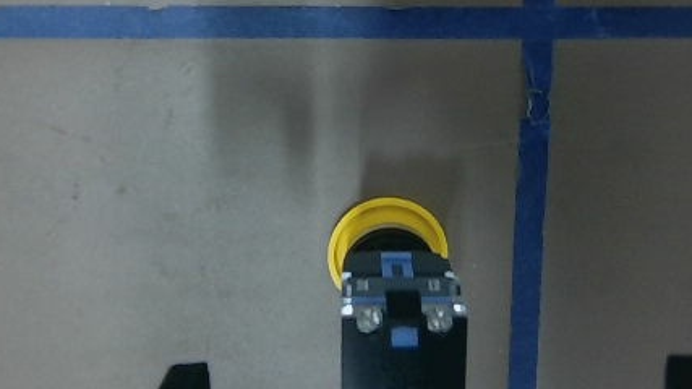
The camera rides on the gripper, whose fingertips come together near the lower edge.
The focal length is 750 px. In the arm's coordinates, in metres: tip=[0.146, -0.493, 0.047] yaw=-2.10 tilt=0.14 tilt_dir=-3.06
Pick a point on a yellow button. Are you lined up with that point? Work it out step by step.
Yellow button: at (404, 339)
Spot straight below the gripper: (432, 376)
Error right in the image ≈ -0.006 m
Error up in the image ≈ 0.009 m
Image right, in the arm's axes = (cos(yaw), sin(yaw)) = (cos(-2.10), sin(-2.10)) = (-0.505, -0.863)
Image up, in the arm's axes = (-sin(yaw), cos(yaw)) = (0.863, -0.505)
Move = error right * image right + error up * image up = -0.006 * (-0.505, -0.863) + 0.009 * (0.863, -0.505) = (0.011, 0.001) m
Target = tip + move = (0.146, -0.493) + (0.011, 0.001) = (0.157, -0.492) m
Distance to move = sqrt(0.011^2 + 0.001^2) = 0.011 m
Lined up (within 0.02 m)? 0.011 < 0.02, so yes
